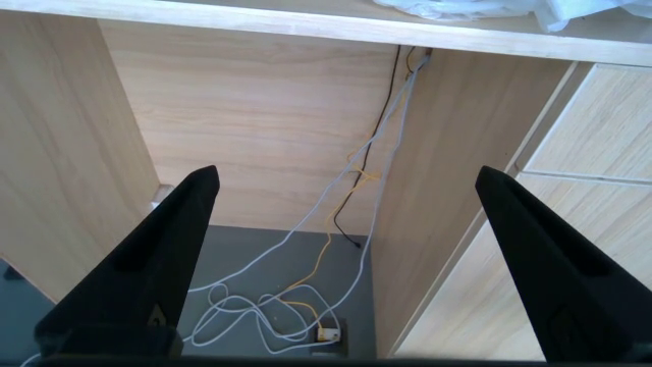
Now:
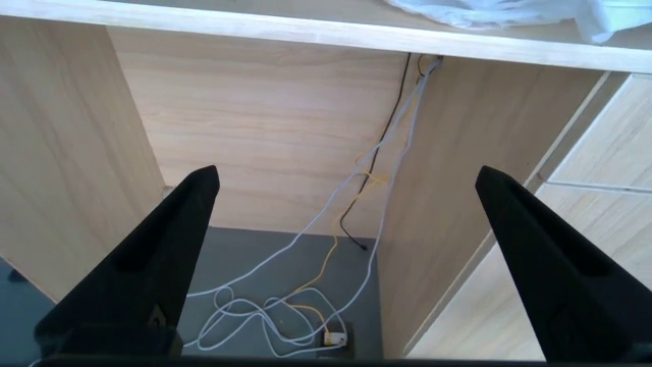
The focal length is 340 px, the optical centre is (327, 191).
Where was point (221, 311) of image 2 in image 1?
[215, 307]
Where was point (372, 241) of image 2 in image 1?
[364, 238]
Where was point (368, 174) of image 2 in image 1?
[360, 171]
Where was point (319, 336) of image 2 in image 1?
[312, 332]
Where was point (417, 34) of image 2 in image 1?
[388, 25]
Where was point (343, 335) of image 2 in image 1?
[337, 331]
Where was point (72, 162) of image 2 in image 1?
[66, 159]
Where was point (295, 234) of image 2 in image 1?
[288, 232]
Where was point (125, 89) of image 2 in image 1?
[119, 87]
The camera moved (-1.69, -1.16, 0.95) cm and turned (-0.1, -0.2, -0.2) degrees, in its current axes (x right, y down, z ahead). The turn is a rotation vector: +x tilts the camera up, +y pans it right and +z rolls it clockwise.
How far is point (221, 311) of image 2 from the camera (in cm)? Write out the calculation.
In image 1: (215, 307)
Lens distortion: small
With the camera's turn undone = (215, 307) rotated by (0.1, 0.2, 0.2) degrees = (216, 306)
Disparity in x = 216 - 221 = -5 px, too small to triangulate
Depth: about 108.0 cm
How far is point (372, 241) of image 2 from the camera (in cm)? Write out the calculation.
In image 1: (364, 238)
Lens distortion: small
With the camera's turn undone = (364, 238) rotated by (0.1, 0.2, 0.2) degrees = (365, 238)
Disparity in x = 365 - 372 = -7 px, too small to triangulate
Depth: about 124.9 cm
